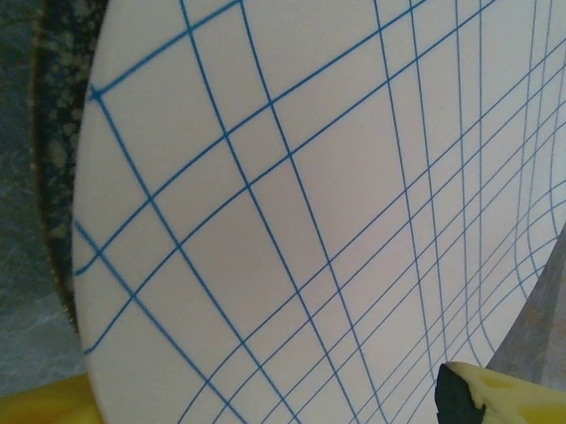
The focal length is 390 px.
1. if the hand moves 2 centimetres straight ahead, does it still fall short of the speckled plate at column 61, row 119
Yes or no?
No.
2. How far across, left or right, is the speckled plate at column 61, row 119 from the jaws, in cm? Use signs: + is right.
-4.6
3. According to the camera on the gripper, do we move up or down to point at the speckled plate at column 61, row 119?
up
